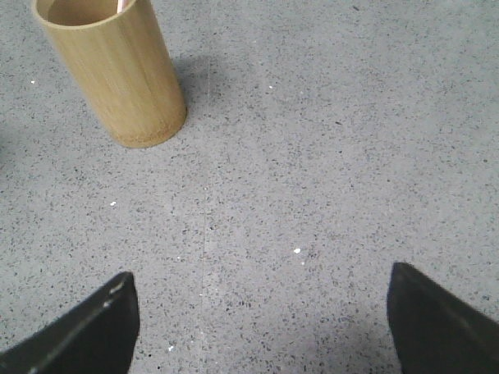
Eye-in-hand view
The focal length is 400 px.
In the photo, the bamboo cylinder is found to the left of the gripper.
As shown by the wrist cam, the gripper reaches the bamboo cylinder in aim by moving up.
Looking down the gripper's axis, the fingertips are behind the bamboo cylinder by 19.9 centimeters.
